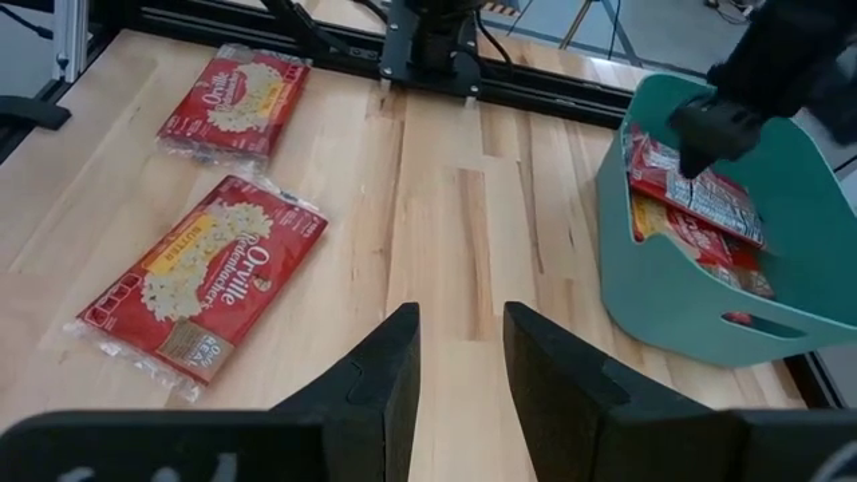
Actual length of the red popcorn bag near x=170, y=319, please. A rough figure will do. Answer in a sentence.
It's about 0.17 metres long.
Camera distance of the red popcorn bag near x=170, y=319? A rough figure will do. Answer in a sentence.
The depth is 0.30 metres.
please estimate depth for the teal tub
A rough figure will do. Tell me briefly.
About 0.34 metres from the camera.
